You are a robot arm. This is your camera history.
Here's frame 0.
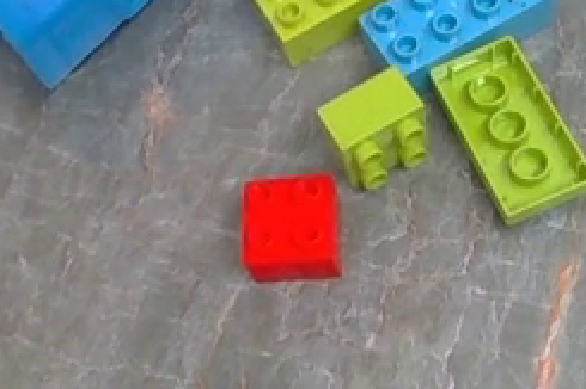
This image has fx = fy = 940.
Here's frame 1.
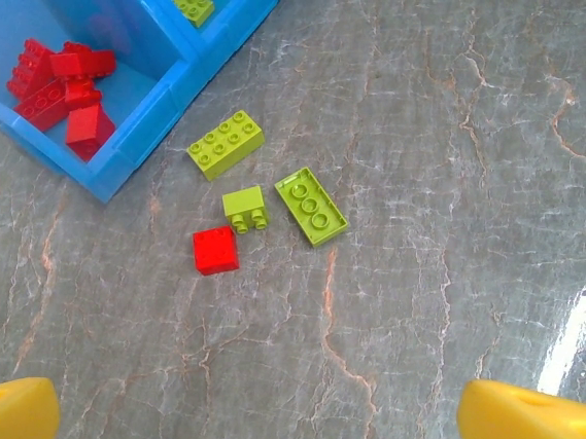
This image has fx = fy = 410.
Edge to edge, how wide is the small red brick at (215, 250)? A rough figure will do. About 0.04m
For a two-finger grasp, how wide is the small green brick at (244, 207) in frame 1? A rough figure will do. About 0.03m
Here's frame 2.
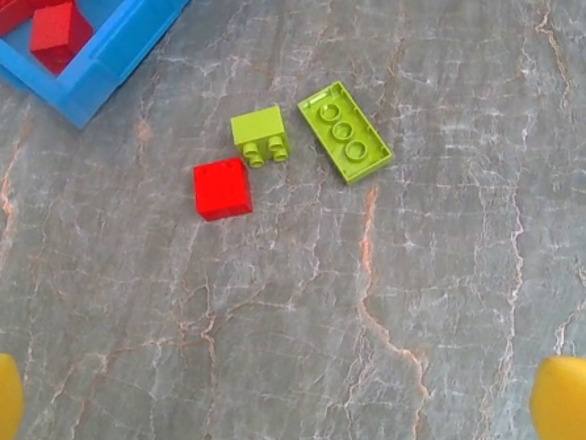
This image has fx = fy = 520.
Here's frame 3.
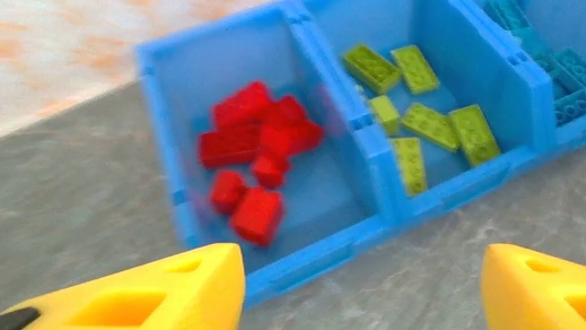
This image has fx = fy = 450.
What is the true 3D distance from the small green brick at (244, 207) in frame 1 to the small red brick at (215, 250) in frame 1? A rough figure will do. About 0.04m
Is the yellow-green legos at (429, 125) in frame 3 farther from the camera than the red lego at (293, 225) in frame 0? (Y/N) Y
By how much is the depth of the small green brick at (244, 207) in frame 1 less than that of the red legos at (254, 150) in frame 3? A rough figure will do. 0.12m
